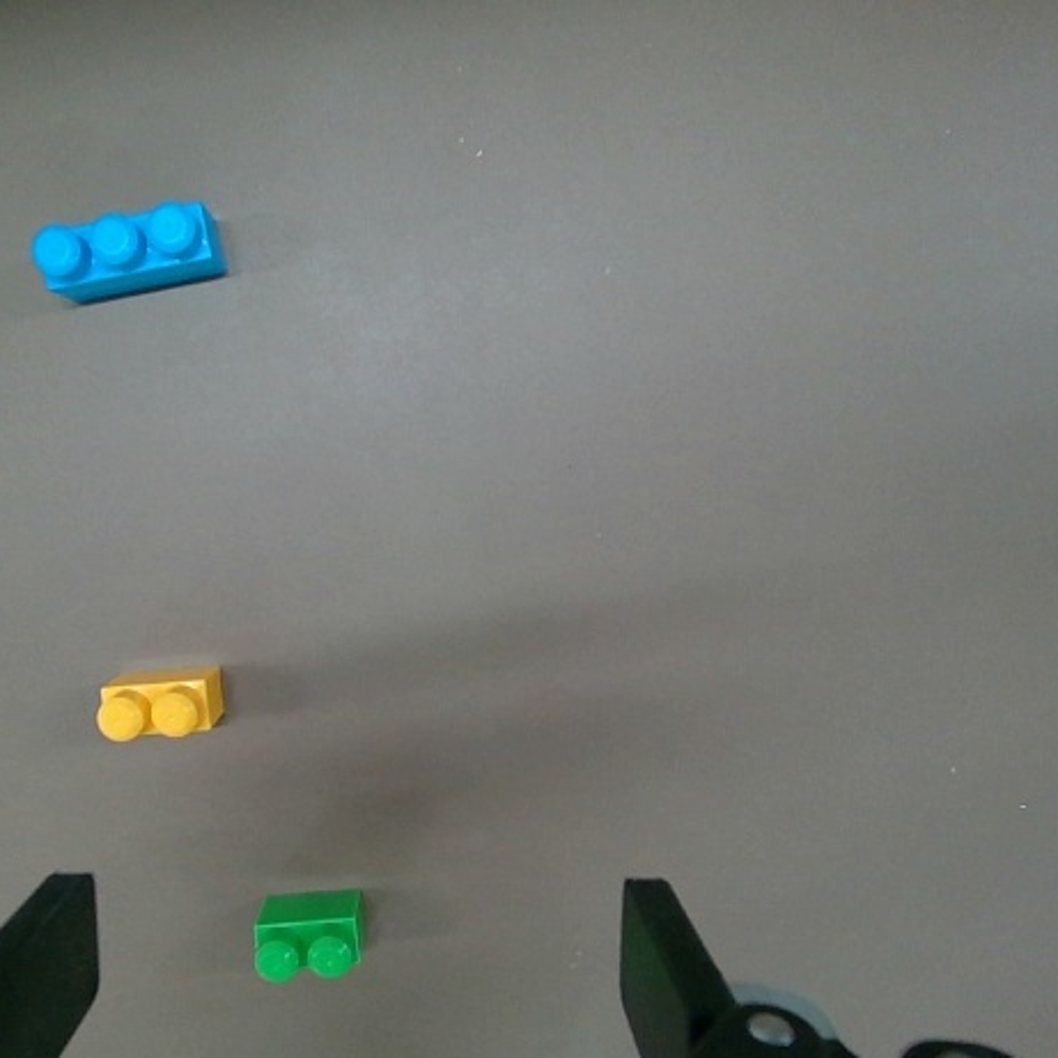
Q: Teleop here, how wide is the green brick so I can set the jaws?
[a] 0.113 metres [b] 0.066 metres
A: b
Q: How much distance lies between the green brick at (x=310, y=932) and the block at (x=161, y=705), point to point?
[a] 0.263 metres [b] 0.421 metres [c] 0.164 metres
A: c
